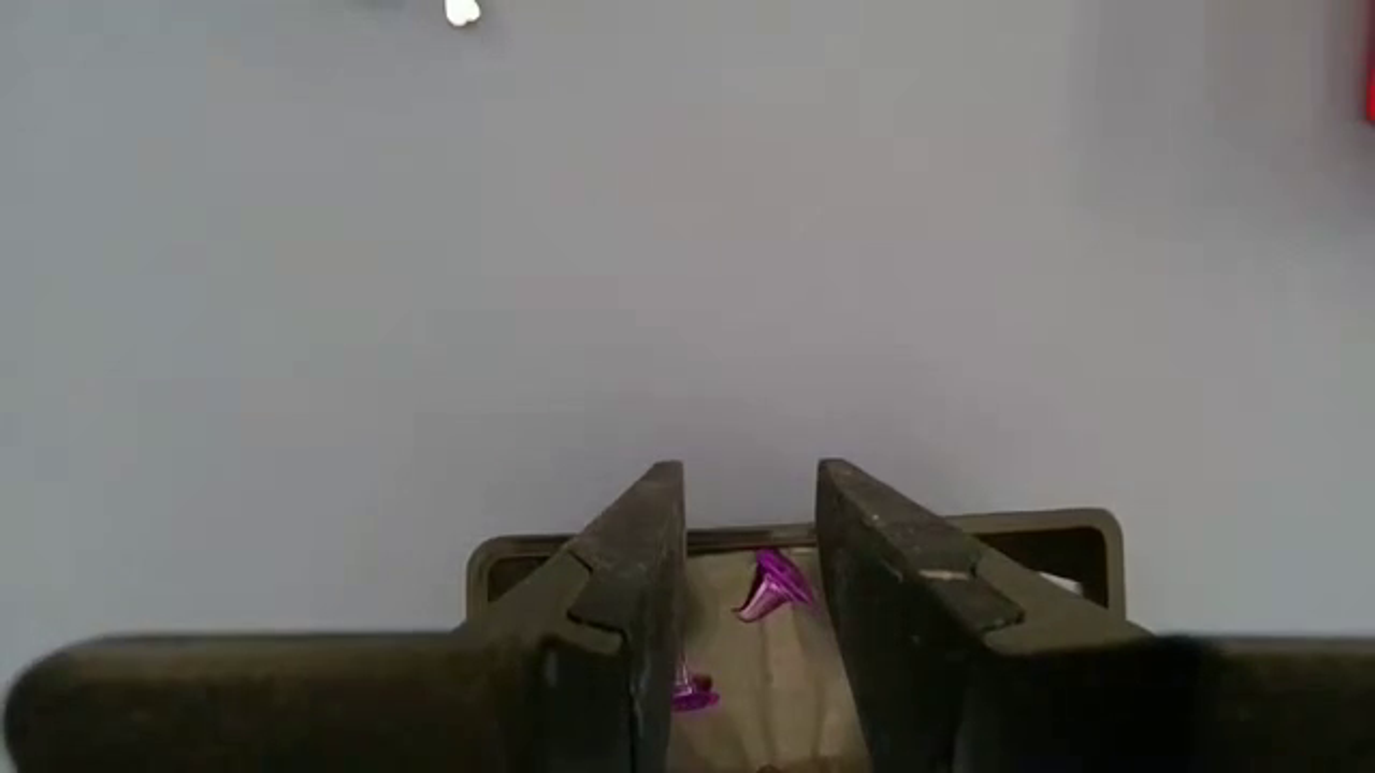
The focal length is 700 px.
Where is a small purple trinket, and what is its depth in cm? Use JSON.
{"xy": [780, 589], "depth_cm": 20.5}
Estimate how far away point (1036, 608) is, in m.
0.062
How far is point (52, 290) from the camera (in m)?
0.188
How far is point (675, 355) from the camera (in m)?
0.208
